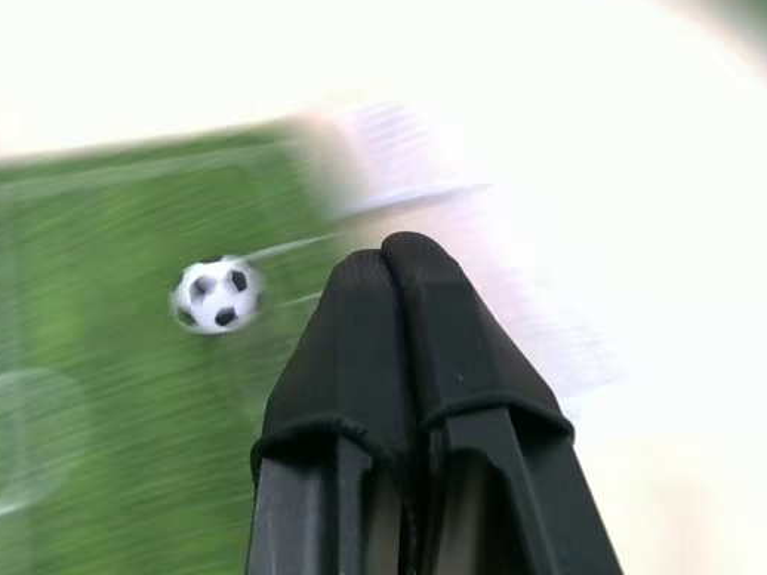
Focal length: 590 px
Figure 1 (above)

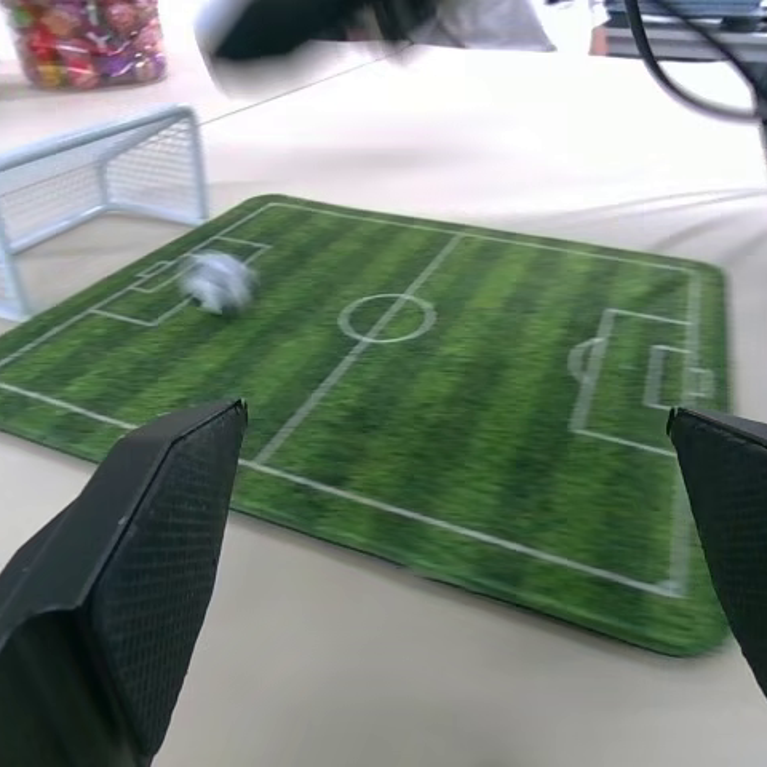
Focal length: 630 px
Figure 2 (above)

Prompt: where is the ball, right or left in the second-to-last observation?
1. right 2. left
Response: 2.

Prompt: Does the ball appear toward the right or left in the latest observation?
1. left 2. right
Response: 1.

